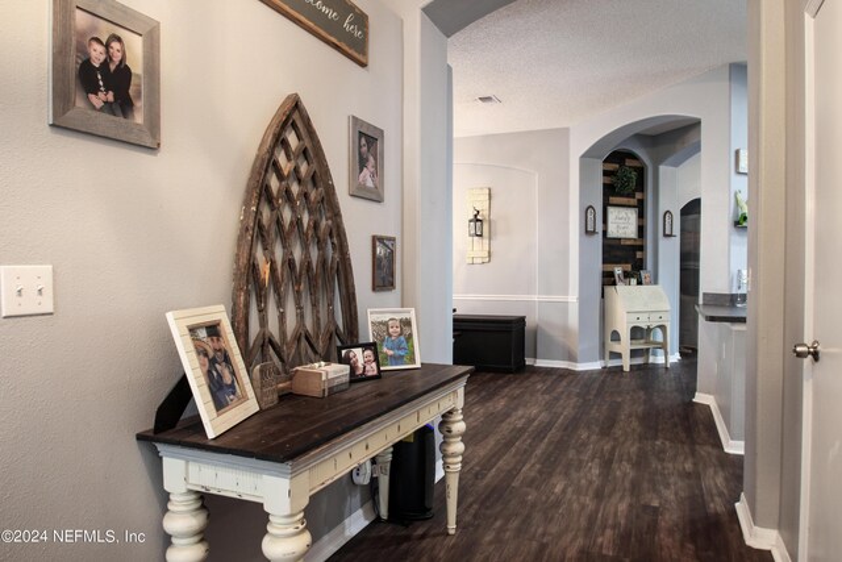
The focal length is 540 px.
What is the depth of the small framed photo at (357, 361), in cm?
206.8
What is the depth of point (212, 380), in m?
1.42
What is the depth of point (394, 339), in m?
2.30
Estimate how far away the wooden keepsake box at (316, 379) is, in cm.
178.2
